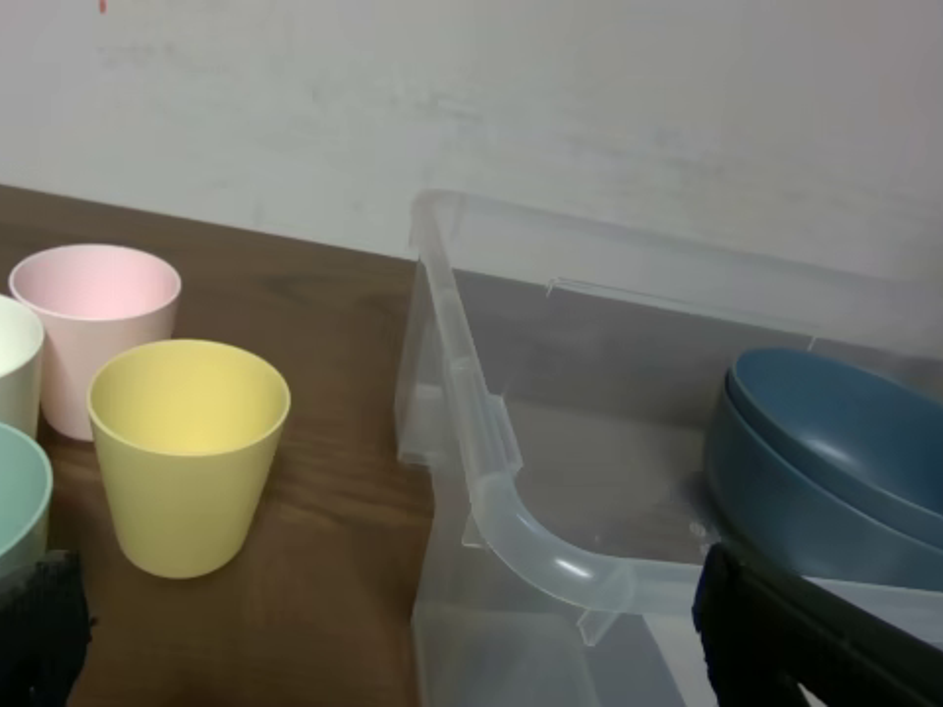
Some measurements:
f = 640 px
<question>For someone facing the lens head-on, which arm, left or right, would have to reach across their body to touch the yellow cup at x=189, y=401?</question>
<answer>left</answer>
<question>Is there more horizontal room between the yellow cup and the right edge of the photo than between it and the left edge?</question>
<answer>yes</answer>
<question>For someone behind the camera facing the same way, is the blue bowl at x=888, y=448 on their right-hand side?</question>
<answer>yes</answer>
<question>Would tapping the blue bowl at x=888, y=448 from the right move it closer to the middle of the image?</question>
<answer>yes</answer>
